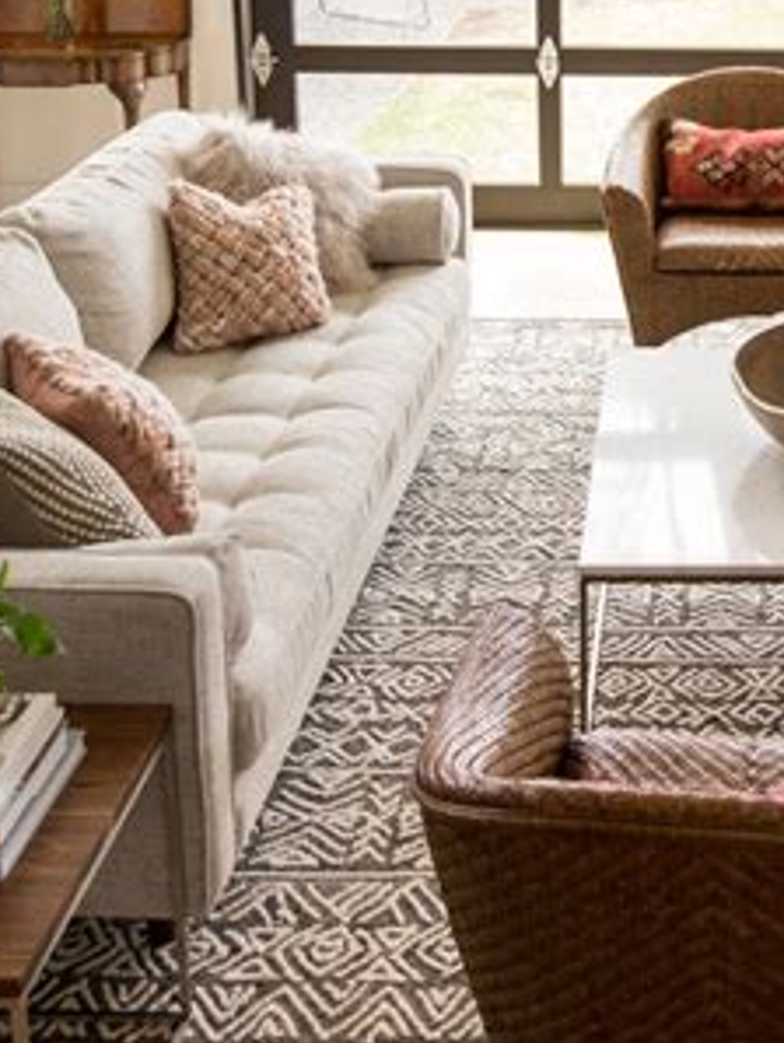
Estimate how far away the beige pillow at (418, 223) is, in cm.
570.3
